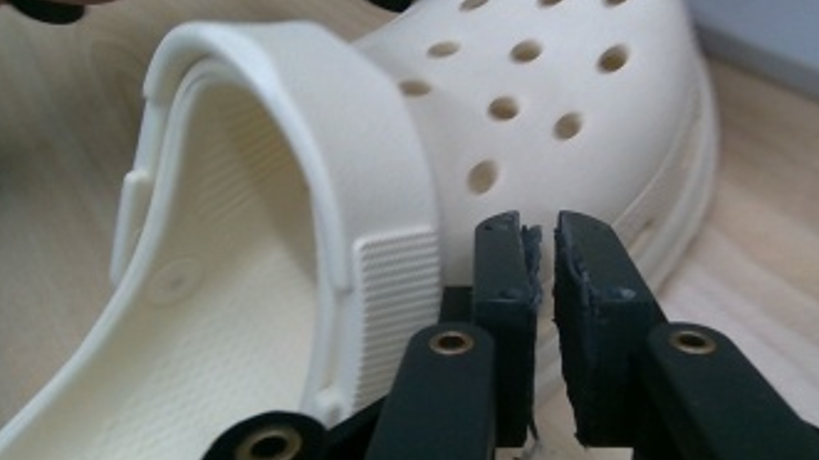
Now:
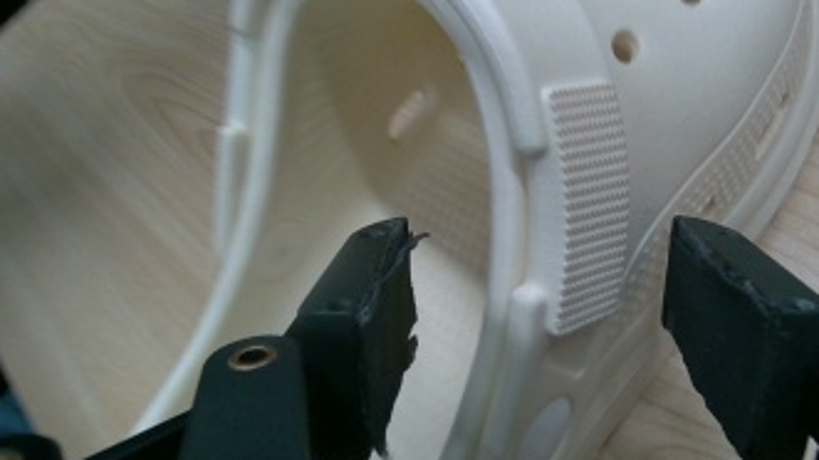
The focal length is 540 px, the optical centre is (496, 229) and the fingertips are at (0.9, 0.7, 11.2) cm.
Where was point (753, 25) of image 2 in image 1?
[621, 162]
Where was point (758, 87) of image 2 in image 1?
[611, 221]
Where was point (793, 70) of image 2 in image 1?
[657, 202]
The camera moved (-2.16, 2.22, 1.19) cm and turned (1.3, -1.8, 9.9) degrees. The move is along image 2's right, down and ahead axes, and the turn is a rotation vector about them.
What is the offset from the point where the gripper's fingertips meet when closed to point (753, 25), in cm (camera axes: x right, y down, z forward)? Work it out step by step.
Same point in image 1: (621, 162)
Lens distortion: small
With the camera's turn undone = (621, 162) rotated by (-1.3, 1.8, -9.9) degrees = (626, 152)
Disparity in x = 626 − 753 = -127 px
Pixels from centre = 626 − 496 = 130 px
Depth = (focal length × move right − pixels from centre × move ahead) / disparity = (540 × (-2.16) − 130 × 1.19) / (-127) = (-1166.4 − 154.7) / (-127) = -1321.1 / (-127) = 10.4 cm
Right of the camera = (x − centre x) × depth / focal length = (753 − 496) × 10.4 / 540 = 4.9 cm
Down from the camera = (y − centre y) × depth / focal length = (25 − 229) × 10.4 / 540 = -3.9 cm
Offset = (right, down, depth) − fingertips = (4.9, -3.9, 10.4) − (0.9, 0.7, 11.2) = (4.0, -4.6, -0.8) cm
Between the fingers? no
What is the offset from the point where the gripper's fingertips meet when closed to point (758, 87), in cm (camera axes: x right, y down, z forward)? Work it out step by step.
Same point in image 1: (611, 221)
Lens distortion: small
With the camera's turn undone = (611, 221) rotated by (-1.3, 1.8, -9.9) degrees = (627, 212)
Disparity in x = 627 − 758 = -131 px
Pixels from centre = 627 − 496 = 131 px
Depth = (focal length × move right − pixels from centre × move ahead) / disparity = (540 × (-2.16) − 131 × 1.19) / (-131) = (-1166.4 − 155.89) / (-131) = -1322.29 / (-131) = 10.1 cm
Right of the camera = (x − centre x) × depth / focal length = (758 − 496) × 10.1 / 540 = 4.9 cm
Down from the camera = (y − centre y) × depth / focal length = (87 − 229) × 10.1 / 540 = -2.7 cm
Offset = (right, down, depth) − fingertips = (4.9, -2.7, 10.1) − (0.9, 0.7, 11.2) = (4.0, -3.4, -1.1) cm
Between the fingers? no
